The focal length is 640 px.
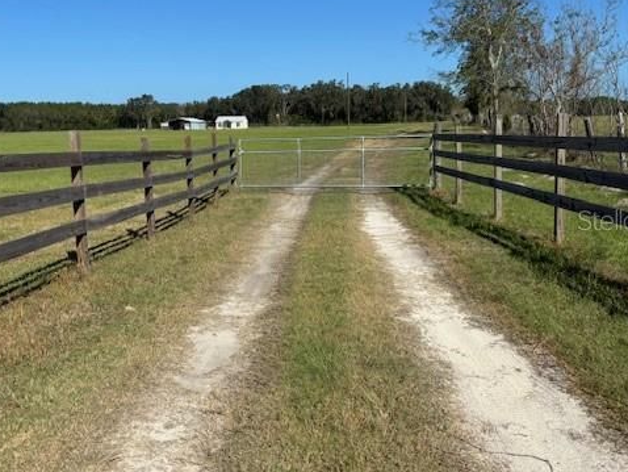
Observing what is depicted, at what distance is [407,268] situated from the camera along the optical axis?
781 cm

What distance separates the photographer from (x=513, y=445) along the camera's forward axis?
3.46 m

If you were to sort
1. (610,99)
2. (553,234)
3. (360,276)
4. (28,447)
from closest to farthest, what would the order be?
(28,447), (360,276), (553,234), (610,99)

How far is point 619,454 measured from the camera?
3357 mm

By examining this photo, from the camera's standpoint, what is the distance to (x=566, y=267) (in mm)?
7297

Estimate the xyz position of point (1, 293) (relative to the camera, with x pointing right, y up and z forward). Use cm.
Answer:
(-329, -61, 657)

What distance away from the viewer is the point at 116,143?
57034 millimetres

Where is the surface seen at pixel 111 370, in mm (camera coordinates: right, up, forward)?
(-1430, -944, 4438)

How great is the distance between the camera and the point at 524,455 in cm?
335

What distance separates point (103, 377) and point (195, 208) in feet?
30.5

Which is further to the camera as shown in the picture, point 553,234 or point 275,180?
point 275,180

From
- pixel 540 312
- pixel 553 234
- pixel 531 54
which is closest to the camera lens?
pixel 540 312

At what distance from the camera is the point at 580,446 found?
136 inches

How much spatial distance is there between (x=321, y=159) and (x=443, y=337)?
29.0m

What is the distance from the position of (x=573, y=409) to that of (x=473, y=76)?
36.1m

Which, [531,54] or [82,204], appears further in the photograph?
[531,54]

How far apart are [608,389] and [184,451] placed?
2636 mm

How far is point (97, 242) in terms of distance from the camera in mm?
9989

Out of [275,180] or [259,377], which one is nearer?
[259,377]

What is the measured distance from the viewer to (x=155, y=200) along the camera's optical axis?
33.6 feet

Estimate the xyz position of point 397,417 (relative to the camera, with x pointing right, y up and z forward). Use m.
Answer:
(0.48, -1.04, 3.71)

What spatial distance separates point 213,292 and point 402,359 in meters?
2.65

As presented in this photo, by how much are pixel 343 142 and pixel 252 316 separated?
4787 centimetres
